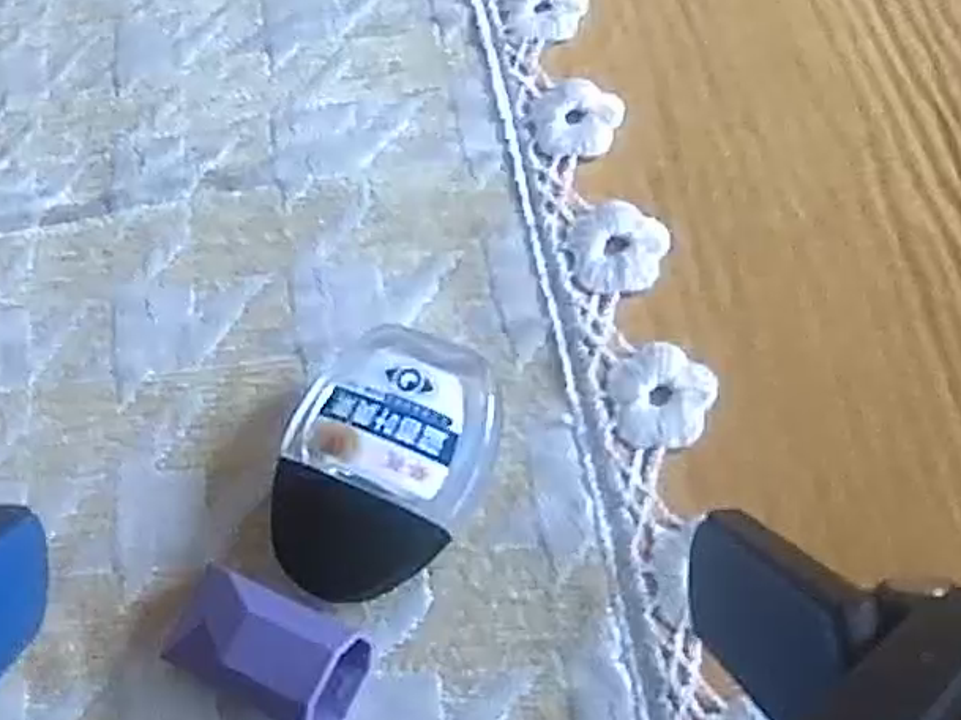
To blur out the purple block at (273, 659) for privacy, which half of the image can stay sharp, left or right? Return JSON. Answer: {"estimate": "right"}
Should a person facing the camera turn left to look at the purple block at (273, 659)? Return JSON. Answer: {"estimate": "no"}
